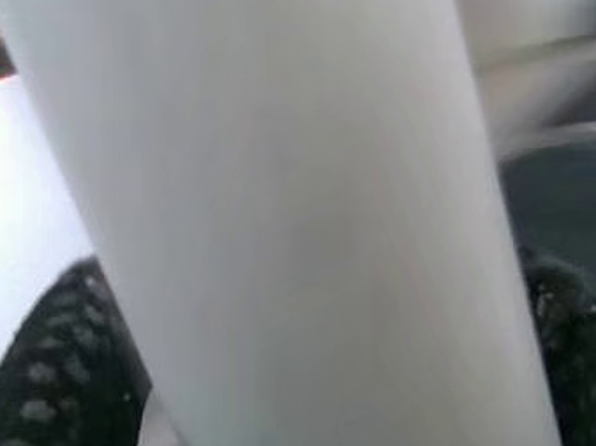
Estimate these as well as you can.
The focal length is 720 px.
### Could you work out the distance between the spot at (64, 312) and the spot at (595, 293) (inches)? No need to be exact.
approximately 2 inches

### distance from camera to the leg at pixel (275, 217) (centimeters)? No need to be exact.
approximately 6 centimeters

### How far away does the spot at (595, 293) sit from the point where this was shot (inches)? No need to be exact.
approximately 3 inches

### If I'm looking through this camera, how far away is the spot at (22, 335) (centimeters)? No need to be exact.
approximately 7 centimeters

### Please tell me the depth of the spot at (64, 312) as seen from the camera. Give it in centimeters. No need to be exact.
approximately 7 centimeters

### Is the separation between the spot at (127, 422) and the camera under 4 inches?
yes

